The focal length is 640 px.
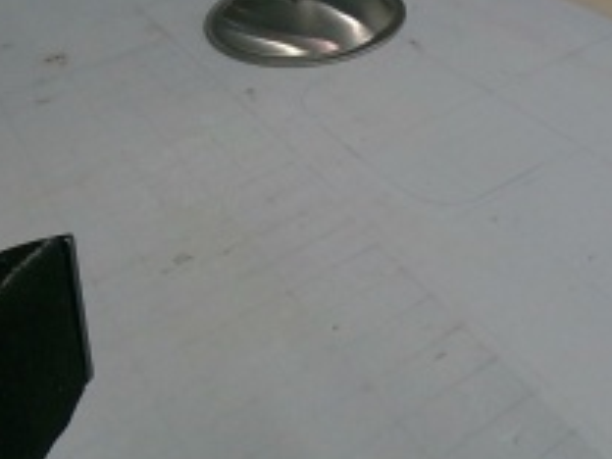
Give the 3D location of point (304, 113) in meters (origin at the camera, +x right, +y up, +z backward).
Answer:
(-0.001, 0.070, -0.384)

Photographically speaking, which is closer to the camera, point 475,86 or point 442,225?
point 442,225

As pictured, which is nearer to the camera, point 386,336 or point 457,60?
point 386,336

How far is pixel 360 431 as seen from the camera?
0.761 ft

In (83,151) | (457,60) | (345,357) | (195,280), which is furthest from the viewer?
(457,60)

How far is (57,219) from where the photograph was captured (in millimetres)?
333

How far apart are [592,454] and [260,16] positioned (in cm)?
36.7

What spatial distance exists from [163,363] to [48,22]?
357 millimetres

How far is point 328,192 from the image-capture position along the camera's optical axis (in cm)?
32.8

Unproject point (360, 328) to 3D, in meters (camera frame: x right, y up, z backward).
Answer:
(0.023, -0.041, -0.265)

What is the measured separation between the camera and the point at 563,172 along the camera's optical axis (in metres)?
0.325

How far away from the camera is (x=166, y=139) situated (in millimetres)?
375

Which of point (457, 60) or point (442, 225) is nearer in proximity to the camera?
point (442, 225)

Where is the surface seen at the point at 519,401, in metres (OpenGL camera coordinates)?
(0.079, -0.064, -0.235)

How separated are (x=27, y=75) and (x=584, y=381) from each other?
397 millimetres

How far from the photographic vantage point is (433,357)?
0.252 metres

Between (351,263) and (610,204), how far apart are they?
0.426ft

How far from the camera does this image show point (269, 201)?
32.9cm

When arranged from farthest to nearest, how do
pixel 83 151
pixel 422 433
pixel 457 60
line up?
pixel 457 60 > pixel 83 151 > pixel 422 433

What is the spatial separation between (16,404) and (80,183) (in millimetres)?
297

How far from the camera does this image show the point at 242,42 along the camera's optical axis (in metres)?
0.446

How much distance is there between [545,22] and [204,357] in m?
0.339

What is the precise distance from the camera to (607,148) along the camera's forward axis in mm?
335
